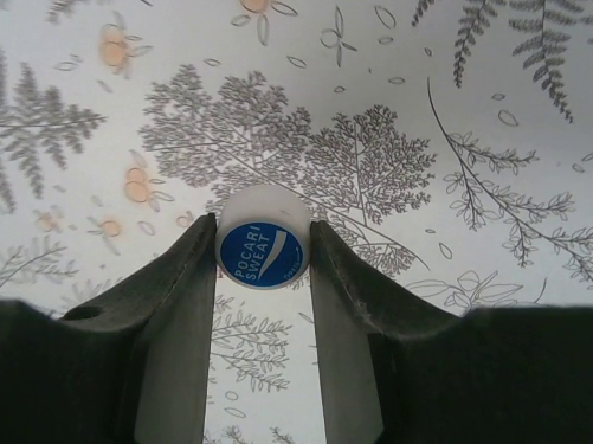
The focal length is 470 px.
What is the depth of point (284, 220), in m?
0.13
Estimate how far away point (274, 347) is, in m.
0.23
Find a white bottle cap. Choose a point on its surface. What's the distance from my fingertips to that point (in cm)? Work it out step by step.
Where the fingertips would meet: at (264, 228), depth ~ 14.9 cm
White bottle cap: at (262, 246), depth ~ 13.4 cm
Ahead = object depth - fingertip depth = 13.4 - 14.9 = -1.5 cm
Right of the fingertips ~ 0.0 cm
Down from the fingertips ~ 0.3 cm
Total distance = sqrt(ahead**2 + right**2 + down**2) = sqrt((-1.5)**2 + 0.0**2 + 0.3**2) = 1.5 cm
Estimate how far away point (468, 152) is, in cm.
18.0
